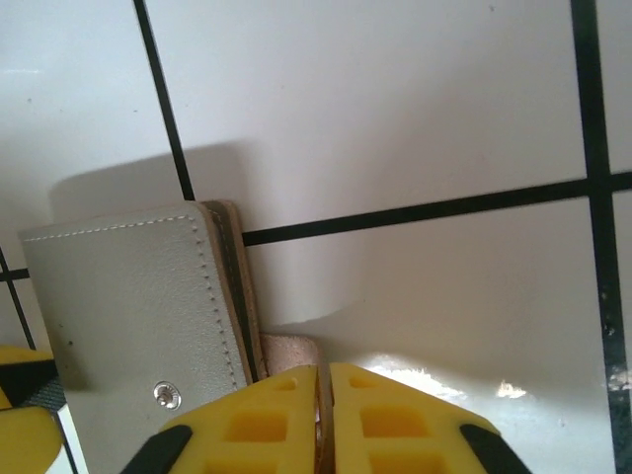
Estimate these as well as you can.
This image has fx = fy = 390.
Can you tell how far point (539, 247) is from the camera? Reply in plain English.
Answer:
The estimated depth of point (539, 247) from the camera is 83 mm.
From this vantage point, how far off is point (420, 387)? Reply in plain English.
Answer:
In this image, the depth of point (420, 387) is roughly 100 mm.
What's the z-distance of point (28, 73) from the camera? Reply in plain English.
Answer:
From the viewpoint of this photo, point (28, 73) is 126 mm away.
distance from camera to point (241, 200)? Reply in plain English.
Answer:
In this image, the depth of point (241, 200) is roughly 107 mm.
